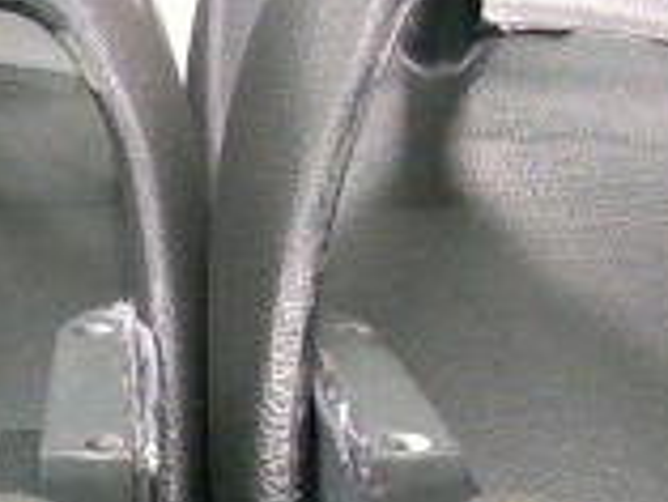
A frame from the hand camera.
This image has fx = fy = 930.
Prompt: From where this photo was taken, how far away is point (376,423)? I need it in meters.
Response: around 0.083 meters

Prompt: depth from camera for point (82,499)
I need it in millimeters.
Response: around 75 millimeters

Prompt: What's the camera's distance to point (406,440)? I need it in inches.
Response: around 3.2 inches

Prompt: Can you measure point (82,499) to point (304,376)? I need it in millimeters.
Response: around 25 millimeters

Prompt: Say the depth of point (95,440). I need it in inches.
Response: around 3.1 inches

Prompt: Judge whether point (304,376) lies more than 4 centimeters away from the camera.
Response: yes

